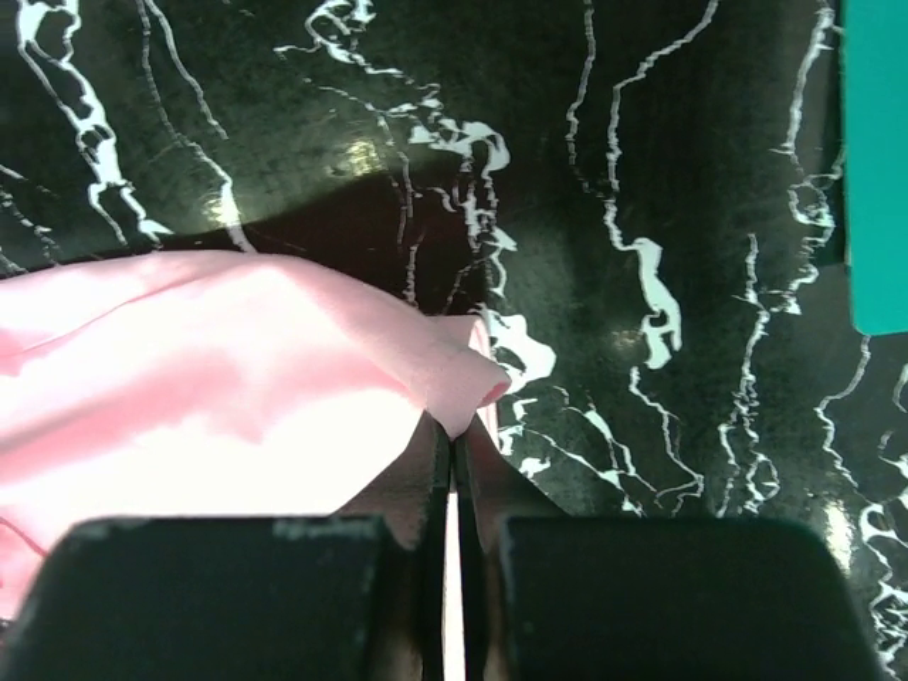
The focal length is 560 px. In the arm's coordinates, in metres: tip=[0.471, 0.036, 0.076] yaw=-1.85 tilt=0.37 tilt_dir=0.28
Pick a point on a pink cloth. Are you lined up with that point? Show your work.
Pink cloth: at (206, 382)
Where the gripper would land: (490, 305)
Offset right in the image ≈ -0.106 m
Offset up in the image ≈ -0.029 m
Image right, in the arm's axes = (cos(yaw), sin(yaw)) = (cos(-1.85), sin(-1.85)) = (-0.276, -0.961)
Image up, in the arm's axes = (-sin(yaw), cos(yaw)) = (0.961, -0.276)
Move = offset right × image right + offset up × image up = -0.106 × (-0.276, -0.961) + (-0.029) × (0.961, -0.276) = (0.001, 0.110) m
Target = tip + move = (0.471, 0.036) + (0.001, 0.110) = (0.472, 0.146) m
Distance to move = √(0.001² + 0.110²) = 0.110 m
Lined up (within 0.02 m)? 0.110 ≥ 0.02, so no
